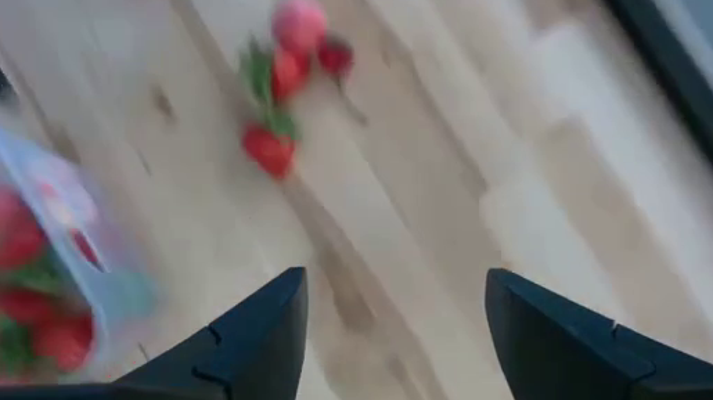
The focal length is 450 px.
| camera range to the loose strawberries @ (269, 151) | 10.2 in. |
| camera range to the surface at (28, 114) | 11.3 in. |
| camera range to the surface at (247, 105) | 11.2 in. |
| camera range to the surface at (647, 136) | 11.0 in. |
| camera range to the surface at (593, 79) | 11.2 in. |
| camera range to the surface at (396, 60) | 11.3 in. |
